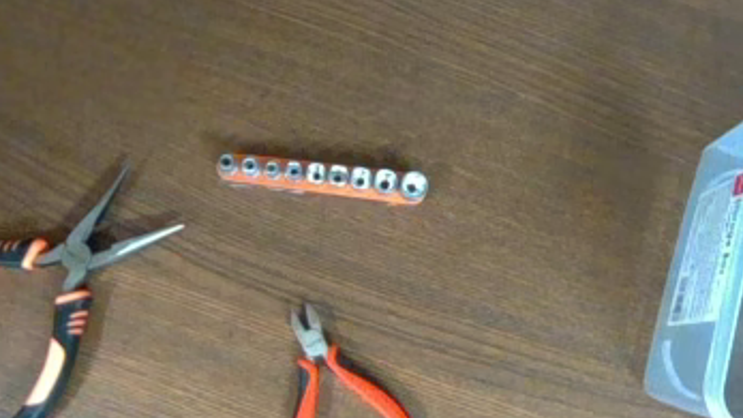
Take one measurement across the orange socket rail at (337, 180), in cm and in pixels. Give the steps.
Real span: about 12.0 cm
Endpoints: (218, 167), (427, 191)
Span in pixels = sqrt((427 - 218)^2 + (191 - 167)^2) = 210 px
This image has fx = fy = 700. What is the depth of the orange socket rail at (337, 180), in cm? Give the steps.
Depth = focal length * real span / span in pixels = 700 * 12.0 / 210 = 40.0 cm
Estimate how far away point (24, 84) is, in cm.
41.1
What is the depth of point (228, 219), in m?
0.41
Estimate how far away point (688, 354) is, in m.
0.35
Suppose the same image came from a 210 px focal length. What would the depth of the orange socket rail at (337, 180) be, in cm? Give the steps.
Depth = focal length * real span / span in pixels = 210 * 12.0 / 210 = 12.0 cm
